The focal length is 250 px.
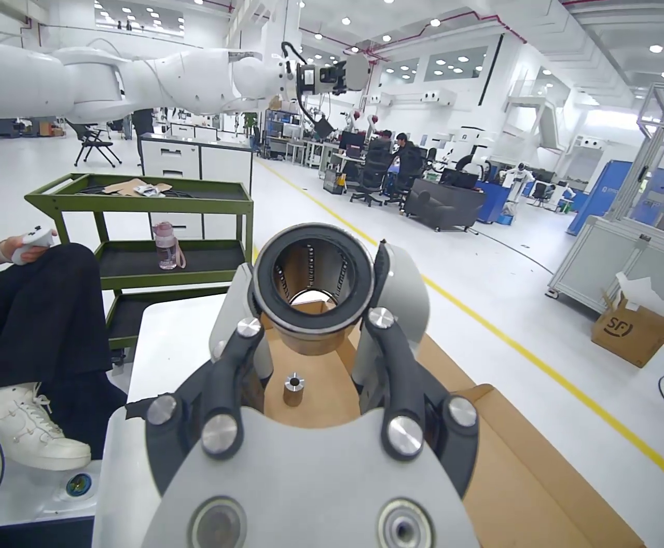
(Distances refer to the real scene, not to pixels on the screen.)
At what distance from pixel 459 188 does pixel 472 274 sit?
1429mm

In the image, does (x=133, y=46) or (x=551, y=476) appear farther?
(x=133, y=46)

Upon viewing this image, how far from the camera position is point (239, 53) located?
480 mm

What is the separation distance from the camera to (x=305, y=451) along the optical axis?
5.4 cm

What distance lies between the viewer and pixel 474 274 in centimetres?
239.6

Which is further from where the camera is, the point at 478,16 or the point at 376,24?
the point at 376,24

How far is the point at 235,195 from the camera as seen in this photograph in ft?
3.79

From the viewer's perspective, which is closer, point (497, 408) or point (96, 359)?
point (497, 408)

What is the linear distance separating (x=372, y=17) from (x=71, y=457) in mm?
7479

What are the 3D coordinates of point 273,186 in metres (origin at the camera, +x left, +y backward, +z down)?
(0.897, -4.338, -1.306)

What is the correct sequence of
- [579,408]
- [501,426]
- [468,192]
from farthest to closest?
1. [468,192]
2. [579,408]
3. [501,426]

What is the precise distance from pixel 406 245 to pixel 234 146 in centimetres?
203.4

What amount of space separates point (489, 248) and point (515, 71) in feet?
14.25

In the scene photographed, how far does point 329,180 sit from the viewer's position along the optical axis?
4.64m

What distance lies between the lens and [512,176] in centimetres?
448.8

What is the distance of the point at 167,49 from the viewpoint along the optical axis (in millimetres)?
5351

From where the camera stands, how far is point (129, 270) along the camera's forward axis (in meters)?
1.05

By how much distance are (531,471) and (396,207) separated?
4370 millimetres

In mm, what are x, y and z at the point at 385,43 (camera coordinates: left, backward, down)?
(-1537, -5974, -5469)

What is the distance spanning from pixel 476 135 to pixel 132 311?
415.0 centimetres

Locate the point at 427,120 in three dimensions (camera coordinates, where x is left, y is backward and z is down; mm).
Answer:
(-2528, -5954, -3454)

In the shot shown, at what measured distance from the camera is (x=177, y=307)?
0.66 meters

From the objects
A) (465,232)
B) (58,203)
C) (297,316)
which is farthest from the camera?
(465,232)
